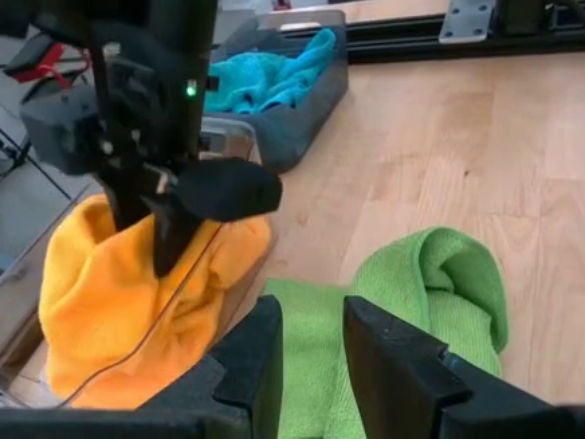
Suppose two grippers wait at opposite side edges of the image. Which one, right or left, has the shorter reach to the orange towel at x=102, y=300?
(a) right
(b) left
b
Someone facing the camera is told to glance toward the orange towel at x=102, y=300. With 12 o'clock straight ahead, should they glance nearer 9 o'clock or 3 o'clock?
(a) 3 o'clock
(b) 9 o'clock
a
